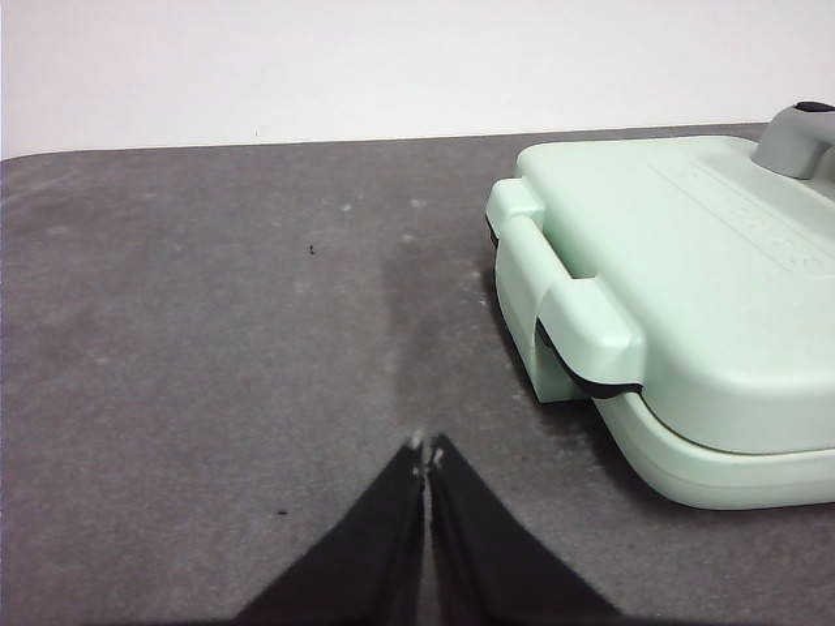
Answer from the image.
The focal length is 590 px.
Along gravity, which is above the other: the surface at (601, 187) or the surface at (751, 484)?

the surface at (601, 187)

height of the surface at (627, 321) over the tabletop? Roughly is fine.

8 cm

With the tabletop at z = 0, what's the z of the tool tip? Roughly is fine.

11 cm

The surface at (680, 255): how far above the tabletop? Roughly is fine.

9 cm

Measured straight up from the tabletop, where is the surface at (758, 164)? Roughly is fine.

9 cm

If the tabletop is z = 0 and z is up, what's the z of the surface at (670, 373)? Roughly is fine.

7 cm

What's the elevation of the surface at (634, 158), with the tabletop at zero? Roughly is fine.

9 cm

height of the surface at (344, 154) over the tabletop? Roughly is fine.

0 cm

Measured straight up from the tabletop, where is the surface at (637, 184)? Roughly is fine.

9 cm

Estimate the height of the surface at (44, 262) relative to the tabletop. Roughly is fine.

0 cm

